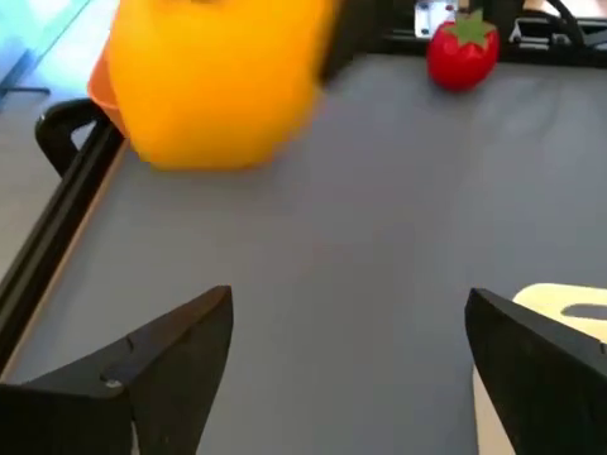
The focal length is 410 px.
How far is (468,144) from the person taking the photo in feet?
1.23

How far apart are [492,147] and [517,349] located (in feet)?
1.10

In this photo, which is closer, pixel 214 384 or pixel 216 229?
pixel 214 384

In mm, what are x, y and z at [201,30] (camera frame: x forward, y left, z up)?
(107, 26, 51)

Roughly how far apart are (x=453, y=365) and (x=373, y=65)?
0.33 metres

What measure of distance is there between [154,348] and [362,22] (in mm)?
109

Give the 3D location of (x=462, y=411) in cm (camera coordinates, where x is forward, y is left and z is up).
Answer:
(24.7, -9.8, -11.4)

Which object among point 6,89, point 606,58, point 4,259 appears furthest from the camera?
point 6,89

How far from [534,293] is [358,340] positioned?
0.376 ft

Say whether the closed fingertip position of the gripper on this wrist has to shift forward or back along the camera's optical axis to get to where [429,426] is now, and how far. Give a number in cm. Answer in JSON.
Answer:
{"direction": "forward", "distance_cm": 13.4}

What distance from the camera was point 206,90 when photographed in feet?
0.37

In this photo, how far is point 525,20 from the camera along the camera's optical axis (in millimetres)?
447

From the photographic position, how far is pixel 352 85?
0.43 meters

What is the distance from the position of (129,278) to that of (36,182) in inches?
56.52

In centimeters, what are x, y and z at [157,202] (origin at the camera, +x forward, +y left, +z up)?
(34.7, 12.2, 2.1)

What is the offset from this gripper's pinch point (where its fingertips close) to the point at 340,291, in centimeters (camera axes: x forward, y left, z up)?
(18.7, -1.4, -2.6)

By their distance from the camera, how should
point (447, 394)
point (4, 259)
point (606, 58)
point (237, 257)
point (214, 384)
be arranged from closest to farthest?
point (214, 384), point (447, 394), point (237, 257), point (606, 58), point (4, 259)

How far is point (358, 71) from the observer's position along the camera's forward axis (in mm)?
442

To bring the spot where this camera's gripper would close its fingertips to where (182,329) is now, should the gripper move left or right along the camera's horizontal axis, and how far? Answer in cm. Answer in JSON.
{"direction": "left", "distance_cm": 3.6}

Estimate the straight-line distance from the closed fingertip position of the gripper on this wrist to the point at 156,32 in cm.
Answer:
8.9

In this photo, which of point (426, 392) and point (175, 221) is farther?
point (175, 221)

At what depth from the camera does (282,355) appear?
271 millimetres

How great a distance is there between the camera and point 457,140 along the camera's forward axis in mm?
380

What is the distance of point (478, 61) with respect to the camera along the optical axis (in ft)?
1.25

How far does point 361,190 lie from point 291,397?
0.579ft

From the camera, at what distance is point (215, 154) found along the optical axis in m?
0.13
